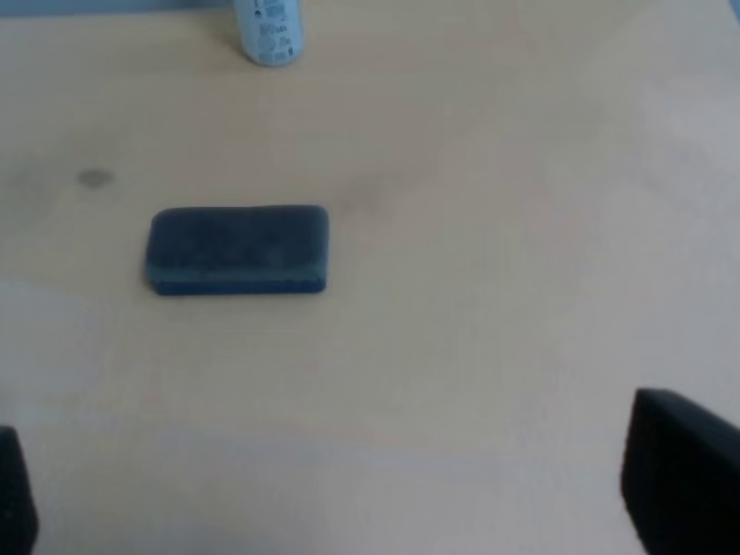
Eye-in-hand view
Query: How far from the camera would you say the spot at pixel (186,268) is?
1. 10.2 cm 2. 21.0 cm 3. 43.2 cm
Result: 3
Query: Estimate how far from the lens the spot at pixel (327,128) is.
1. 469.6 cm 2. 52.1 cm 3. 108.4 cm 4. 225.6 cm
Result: 2
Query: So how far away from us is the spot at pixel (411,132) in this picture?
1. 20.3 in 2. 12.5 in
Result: 1
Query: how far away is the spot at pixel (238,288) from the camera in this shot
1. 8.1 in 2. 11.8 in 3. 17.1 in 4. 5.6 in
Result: 3
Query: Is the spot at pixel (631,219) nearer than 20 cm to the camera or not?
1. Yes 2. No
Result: 2
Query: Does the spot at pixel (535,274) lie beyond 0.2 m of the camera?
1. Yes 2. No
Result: 1
